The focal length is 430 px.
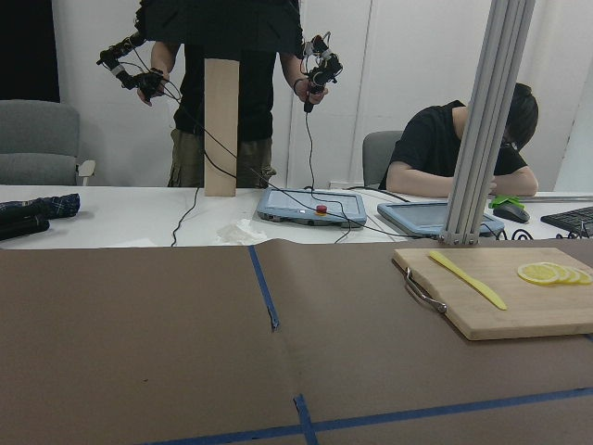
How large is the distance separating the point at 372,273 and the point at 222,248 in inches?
9.89

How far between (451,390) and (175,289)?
1.200 feet

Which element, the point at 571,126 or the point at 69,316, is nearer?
the point at 69,316

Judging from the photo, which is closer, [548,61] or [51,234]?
[51,234]

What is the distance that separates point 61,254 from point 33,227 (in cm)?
36.3

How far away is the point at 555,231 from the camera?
1.273 meters

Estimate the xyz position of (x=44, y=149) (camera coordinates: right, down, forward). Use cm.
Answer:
(-123.5, -36.8, 209.8)

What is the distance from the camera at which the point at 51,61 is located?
214.5 cm

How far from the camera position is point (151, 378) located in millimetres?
427

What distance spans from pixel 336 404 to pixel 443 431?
9.9 centimetres

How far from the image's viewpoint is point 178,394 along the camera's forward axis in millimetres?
410

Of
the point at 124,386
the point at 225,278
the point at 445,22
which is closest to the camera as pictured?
the point at 124,386

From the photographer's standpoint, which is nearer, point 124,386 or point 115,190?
point 124,386

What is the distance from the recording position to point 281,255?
2.339 feet

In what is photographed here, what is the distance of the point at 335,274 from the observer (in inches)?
26.32

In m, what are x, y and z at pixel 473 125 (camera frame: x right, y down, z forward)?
(0.297, -0.167, 0.724)

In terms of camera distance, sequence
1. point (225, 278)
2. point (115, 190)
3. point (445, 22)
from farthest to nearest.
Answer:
point (445, 22) → point (115, 190) → point (225, 278)

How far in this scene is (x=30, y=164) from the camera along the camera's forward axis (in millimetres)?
2045

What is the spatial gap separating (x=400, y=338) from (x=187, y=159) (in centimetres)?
129.3

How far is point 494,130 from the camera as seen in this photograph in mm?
732

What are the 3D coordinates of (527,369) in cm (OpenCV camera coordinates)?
(26.1, 16.4, 48.7)

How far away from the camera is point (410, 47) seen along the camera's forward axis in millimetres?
2630

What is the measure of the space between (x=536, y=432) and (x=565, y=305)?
0.262 meters
